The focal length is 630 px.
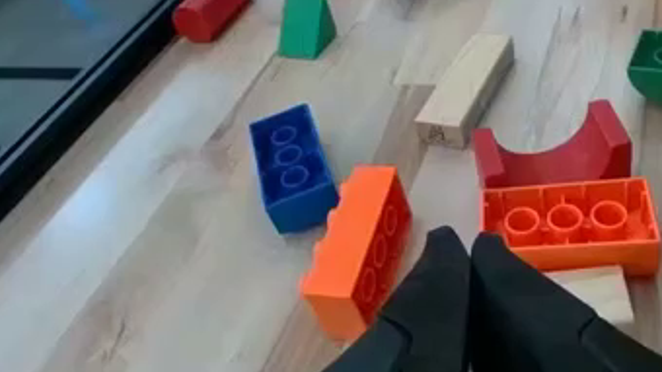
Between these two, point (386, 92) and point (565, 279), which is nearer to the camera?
point (565, 279)

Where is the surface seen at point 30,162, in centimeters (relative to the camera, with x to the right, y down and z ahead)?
(-17.4, -1.4, 38.8)

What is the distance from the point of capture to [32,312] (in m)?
0.312

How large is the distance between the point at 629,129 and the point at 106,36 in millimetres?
2537

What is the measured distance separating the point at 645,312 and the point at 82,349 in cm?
23.0

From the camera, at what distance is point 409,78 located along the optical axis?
0.351 metres

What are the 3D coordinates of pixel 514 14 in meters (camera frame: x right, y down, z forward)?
(0.111, -0.103, 0.366)

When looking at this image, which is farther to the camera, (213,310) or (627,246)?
(213,310)

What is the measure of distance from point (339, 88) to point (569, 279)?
0.189 metres

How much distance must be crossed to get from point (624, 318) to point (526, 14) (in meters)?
0.218

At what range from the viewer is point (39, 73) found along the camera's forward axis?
2465mm

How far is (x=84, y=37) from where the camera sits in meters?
2.582

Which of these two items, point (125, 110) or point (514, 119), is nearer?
point (514, 119)

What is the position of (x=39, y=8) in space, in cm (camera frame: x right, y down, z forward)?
(-129.3, -79.7, 293.9)

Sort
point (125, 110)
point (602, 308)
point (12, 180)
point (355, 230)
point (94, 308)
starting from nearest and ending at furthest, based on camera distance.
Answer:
point (602, 308) → point (355, 230) → point (94, 308) → point (12, 180) → point (125, 110)

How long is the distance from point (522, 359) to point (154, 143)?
0.338 meters

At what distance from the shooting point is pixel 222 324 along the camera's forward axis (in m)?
0.272

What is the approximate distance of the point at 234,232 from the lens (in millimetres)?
309

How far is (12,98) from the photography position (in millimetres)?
2382

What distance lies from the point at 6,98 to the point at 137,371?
242.0 centimetres

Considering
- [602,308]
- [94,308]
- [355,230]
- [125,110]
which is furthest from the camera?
[125,110]

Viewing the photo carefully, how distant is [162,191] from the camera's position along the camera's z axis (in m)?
0.347

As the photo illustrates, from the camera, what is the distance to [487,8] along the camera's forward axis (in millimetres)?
379
